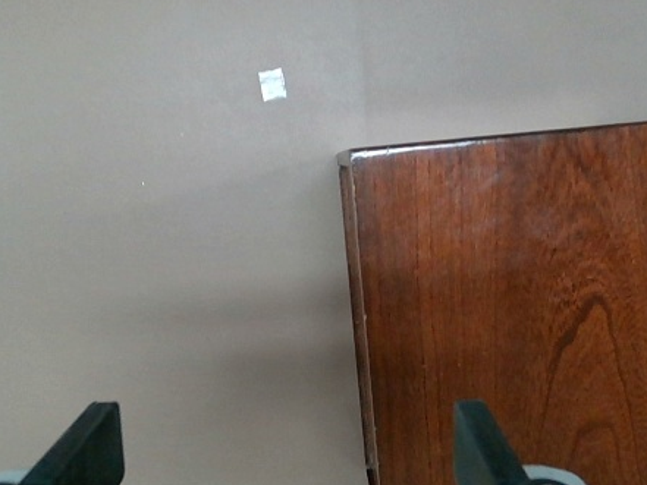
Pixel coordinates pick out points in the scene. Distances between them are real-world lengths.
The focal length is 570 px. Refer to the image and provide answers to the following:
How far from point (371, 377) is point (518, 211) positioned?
14.9 centimetres

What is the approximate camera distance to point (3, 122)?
567 mm

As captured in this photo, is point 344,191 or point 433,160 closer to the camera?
point 433,160

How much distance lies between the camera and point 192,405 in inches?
24.07

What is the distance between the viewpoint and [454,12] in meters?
0.56

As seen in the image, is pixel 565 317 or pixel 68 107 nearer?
pixel 565 317

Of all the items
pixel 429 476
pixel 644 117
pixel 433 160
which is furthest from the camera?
pixel 644 117

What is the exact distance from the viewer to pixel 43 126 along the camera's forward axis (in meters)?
0.57

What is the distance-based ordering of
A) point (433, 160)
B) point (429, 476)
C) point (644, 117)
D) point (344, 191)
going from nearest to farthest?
point (433, 160), point (429, 476), point (344, 191), point (644, 117)

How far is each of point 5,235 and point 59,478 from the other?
54.4 cm

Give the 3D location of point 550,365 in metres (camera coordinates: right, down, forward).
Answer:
(0.155, 0.084, 0.396)

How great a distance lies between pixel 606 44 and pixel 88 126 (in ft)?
1.75

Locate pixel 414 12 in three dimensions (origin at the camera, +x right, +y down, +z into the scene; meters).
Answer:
(0.091, -0.231, 0.563)

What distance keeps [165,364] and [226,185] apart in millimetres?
202

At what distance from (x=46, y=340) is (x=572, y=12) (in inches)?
25.29

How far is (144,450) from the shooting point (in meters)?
0.62

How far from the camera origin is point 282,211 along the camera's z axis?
0.59m

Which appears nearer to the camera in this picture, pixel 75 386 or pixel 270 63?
pixel 270 63

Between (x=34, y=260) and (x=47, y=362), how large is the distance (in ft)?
0.36

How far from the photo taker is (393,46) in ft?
1.86

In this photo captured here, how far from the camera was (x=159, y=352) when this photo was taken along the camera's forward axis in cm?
60.3

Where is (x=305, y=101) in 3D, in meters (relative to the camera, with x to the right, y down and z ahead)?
(-0.018, -0.143, 0.572)

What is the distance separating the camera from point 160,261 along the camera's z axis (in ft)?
1.94
